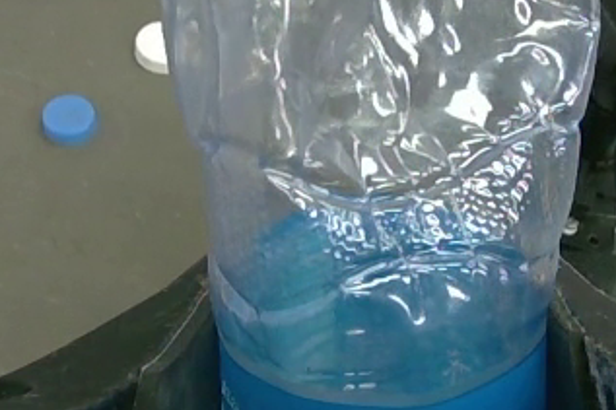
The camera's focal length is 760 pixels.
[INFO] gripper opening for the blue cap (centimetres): 3.5
